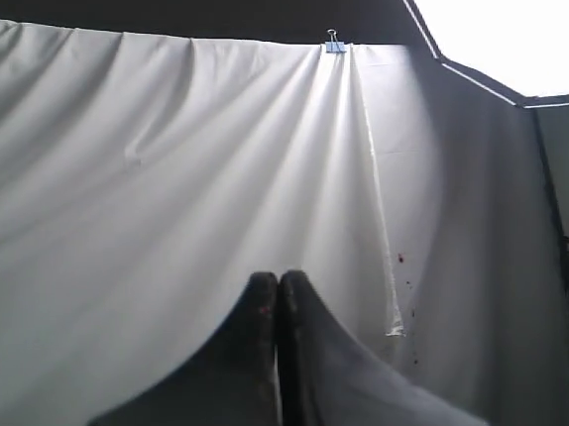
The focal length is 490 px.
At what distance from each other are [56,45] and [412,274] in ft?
3.33

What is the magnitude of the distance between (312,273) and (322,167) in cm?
26.3

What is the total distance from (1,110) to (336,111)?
29.90 inches

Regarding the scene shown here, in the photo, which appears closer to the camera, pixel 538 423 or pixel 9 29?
pixel 9 29

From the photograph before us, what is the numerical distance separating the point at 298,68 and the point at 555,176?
31.73 inches

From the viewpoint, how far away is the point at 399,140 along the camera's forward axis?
1287 millimetres

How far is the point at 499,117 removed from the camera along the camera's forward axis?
4.617 ft

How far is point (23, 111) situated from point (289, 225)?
631 mm

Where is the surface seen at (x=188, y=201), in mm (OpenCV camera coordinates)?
(-215, -26, 1089)

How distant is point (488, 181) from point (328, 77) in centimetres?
53.4

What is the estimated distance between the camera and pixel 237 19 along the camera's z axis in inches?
52.80

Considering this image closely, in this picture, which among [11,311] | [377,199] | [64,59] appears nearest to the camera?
[11,311]

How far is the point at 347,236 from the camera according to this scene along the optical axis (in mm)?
1213

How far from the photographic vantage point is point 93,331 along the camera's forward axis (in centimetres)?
98.1

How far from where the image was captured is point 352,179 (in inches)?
48.90

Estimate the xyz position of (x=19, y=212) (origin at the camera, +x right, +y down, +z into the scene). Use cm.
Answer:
(-52.9, -0.1, 97.3)

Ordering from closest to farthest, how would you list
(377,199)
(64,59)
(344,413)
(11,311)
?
(344,413) → (11,311) → (64,59) → (377,199)

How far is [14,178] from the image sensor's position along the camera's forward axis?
98.4cm

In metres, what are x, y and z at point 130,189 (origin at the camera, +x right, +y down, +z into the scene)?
(-0.334, -0.051, 1.052)

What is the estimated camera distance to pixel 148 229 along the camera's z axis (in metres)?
1.05

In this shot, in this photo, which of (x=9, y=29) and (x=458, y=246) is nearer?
(x=9, y=29)

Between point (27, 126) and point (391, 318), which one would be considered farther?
point (391, 318)

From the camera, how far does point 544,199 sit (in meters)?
1.42
